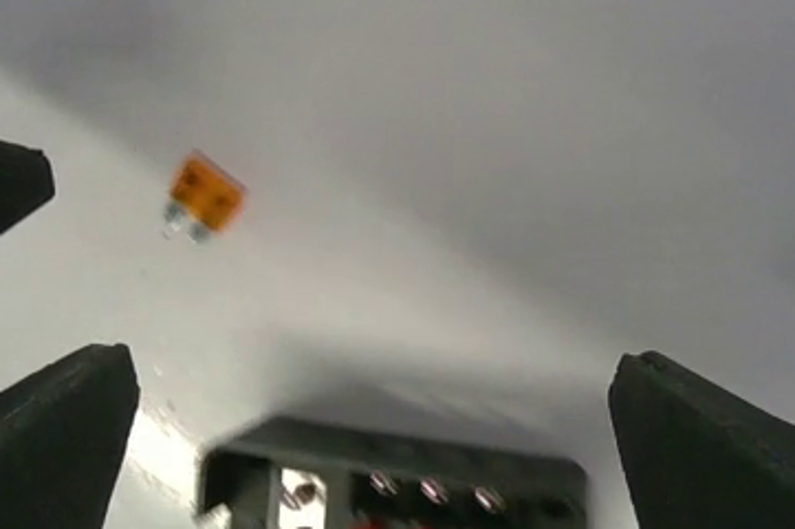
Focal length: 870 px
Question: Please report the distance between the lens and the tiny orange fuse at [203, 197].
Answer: The range from the camera to the tiny orange fuse at [203, 197] is 23.0 cm.

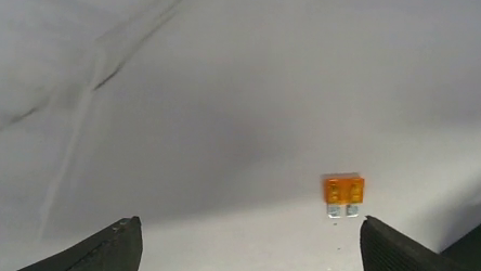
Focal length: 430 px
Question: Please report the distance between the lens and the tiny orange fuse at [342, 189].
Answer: The range from the camera to the tiny orange fuse at [342, 189] is 20.1 cm.

